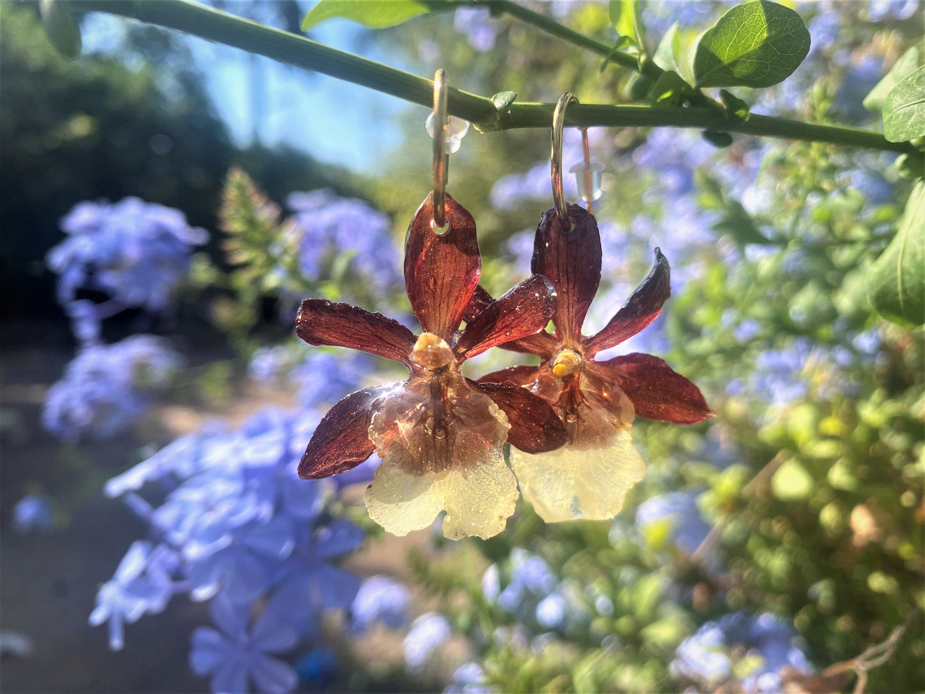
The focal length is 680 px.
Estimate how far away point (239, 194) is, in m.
0.195
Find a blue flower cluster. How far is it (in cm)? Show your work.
Pixel: (121, 257)
Opposite edges: (58, 280), (201, 228)
Span in the image = sqrt((201 - 58)^2 + (280 - 228)^2) = 152 px
True span: about 7.3 cm
Distance from the camera = focal length * true span / span in the image = 680 * 7.3 / 152 = 32.7 cm
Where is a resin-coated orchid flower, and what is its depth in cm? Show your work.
Pixel: (434, 395)
Opposite edges: (424, 525), (446, 198)
Span in the image = sqrt((446 - 424)^2 + (525 - 198)^2) = 328 px
True span: about 4.5 cm
Distance from the camera = focal length * true span / span in the image = 680 * 4.5 / 328 = 9.3 cm
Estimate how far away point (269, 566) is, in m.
0.173
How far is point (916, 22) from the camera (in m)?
0.236
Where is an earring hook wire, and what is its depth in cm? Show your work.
Pixel: (440, 148)
Opposite edges: (440, 70), (440, 228)
Span in the image = 228 - 70 = 158 px
True span: about 2.1 cm
Distance from the camera = focal length * true span / span in the image = 680 * 2.1 / 158 = 9.0 cm
